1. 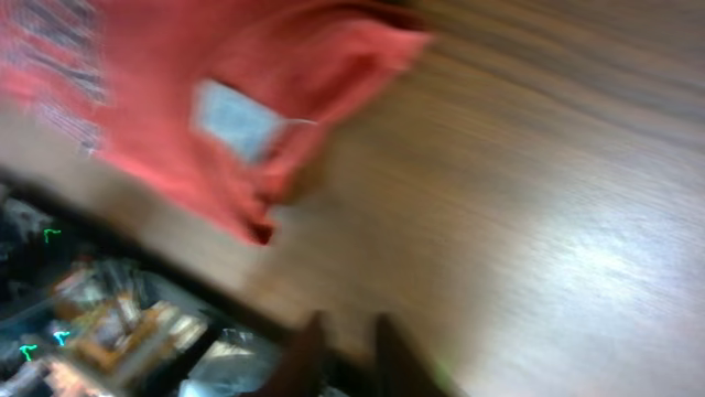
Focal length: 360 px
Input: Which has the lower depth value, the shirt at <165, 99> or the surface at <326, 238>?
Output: shirt at <165, 99>
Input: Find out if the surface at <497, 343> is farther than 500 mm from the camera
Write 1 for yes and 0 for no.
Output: 0
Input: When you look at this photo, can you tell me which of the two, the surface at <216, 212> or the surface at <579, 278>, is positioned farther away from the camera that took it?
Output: surface at <216, 212>
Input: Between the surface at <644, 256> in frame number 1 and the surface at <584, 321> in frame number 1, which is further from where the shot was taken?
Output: surface at <584, 321> in frame number 1
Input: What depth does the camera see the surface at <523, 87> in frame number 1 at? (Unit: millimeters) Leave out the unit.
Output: 156
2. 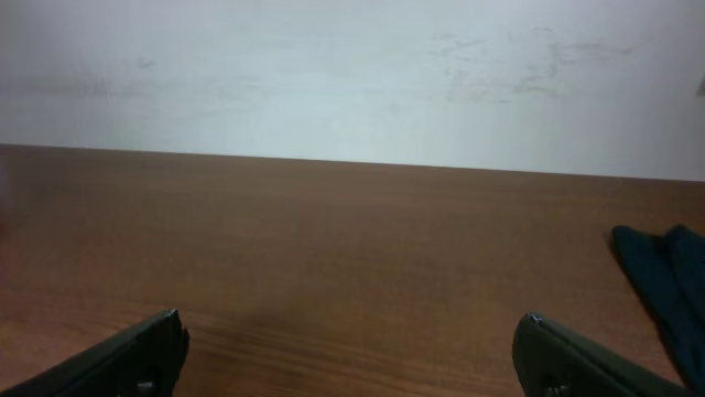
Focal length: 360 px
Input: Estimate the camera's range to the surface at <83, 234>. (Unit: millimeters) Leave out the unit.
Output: 471
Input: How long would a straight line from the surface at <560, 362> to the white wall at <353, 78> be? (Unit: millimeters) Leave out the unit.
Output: 552
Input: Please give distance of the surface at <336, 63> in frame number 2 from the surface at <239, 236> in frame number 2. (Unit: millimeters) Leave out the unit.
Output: 312
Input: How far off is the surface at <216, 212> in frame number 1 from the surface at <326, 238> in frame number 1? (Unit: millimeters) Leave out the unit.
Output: 82
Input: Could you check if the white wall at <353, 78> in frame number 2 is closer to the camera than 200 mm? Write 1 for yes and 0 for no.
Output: 0
